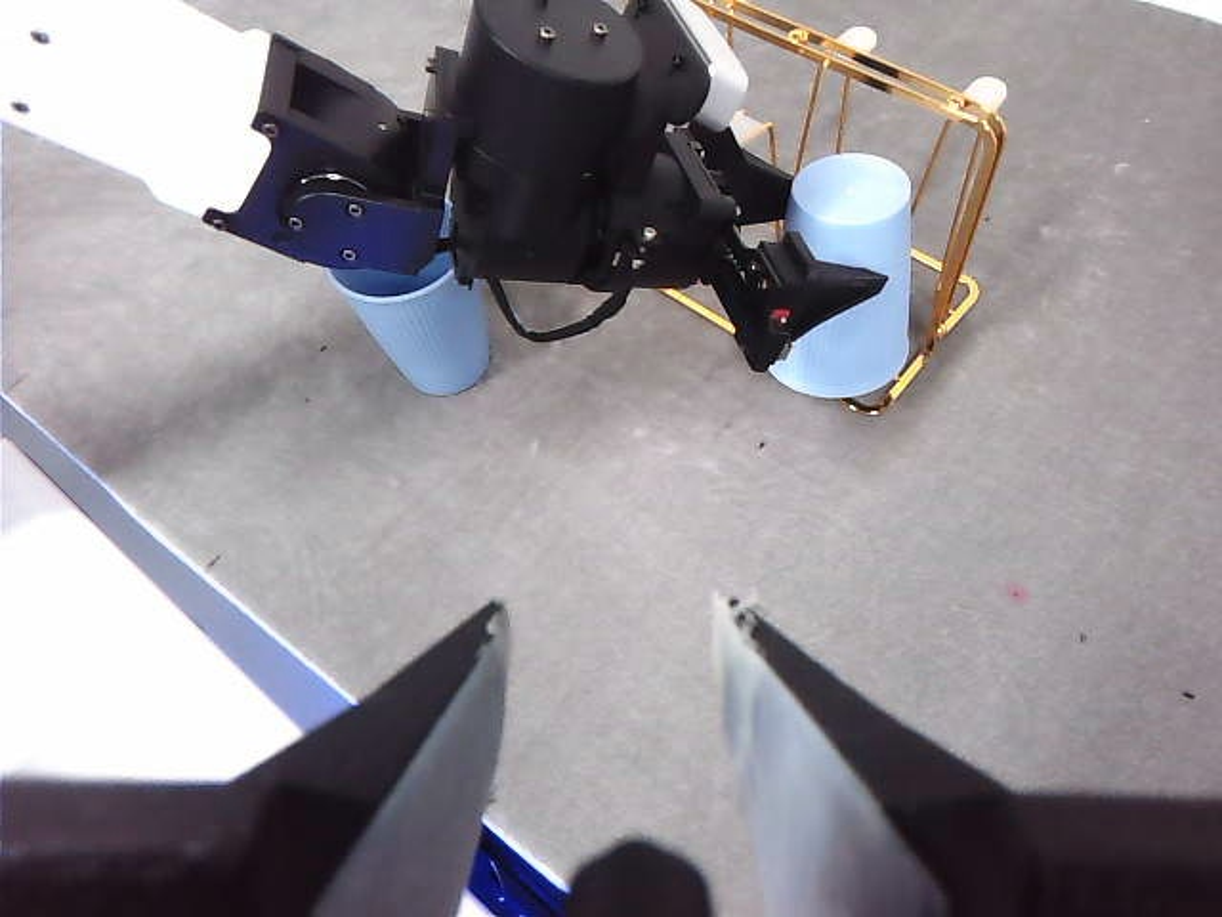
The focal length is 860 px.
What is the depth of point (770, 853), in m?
0.106
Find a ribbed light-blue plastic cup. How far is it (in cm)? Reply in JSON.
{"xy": [850, 199], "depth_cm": 40.3}
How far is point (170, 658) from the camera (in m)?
0.479
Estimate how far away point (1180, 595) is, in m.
0.446
